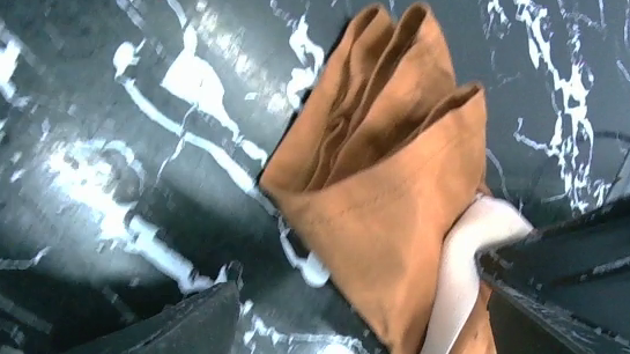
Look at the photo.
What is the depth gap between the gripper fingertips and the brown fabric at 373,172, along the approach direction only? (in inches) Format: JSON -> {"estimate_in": 1.2}
